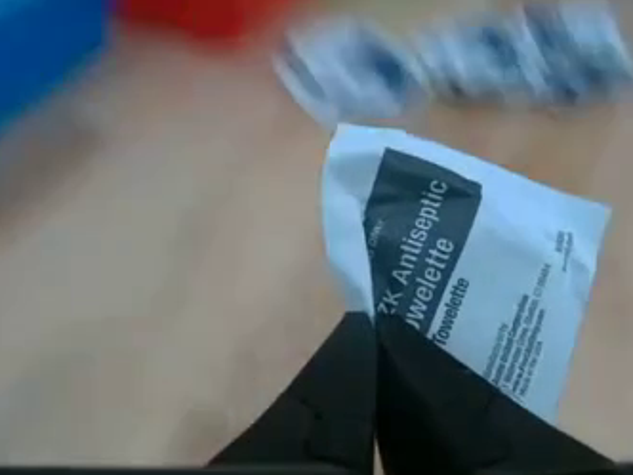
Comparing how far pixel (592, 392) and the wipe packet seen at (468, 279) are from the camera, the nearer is the wipe packet seen at (468, 279).
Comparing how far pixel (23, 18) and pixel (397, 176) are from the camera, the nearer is pixel (397, 176).
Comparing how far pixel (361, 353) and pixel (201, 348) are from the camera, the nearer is pixel (361, 353).
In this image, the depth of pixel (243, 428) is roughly 18 centimetres.
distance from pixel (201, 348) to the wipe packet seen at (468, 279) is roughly 11 centimetres
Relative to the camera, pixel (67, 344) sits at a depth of 19 centimetres.
